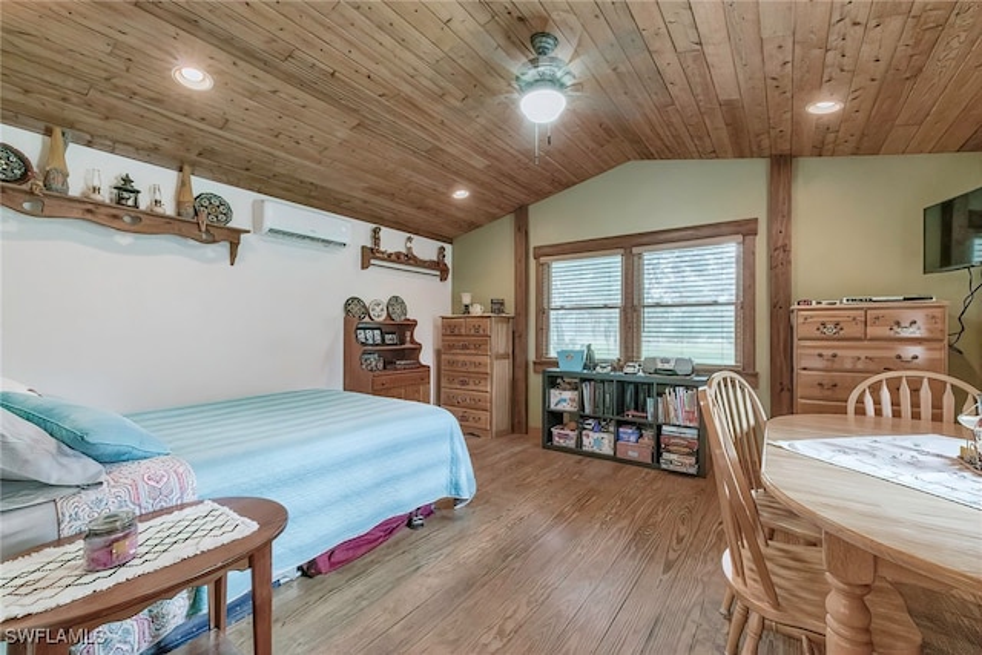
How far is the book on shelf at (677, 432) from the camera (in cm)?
352.7
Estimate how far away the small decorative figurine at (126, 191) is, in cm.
275.4
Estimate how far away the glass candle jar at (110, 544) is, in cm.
100.6
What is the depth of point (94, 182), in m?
2.65
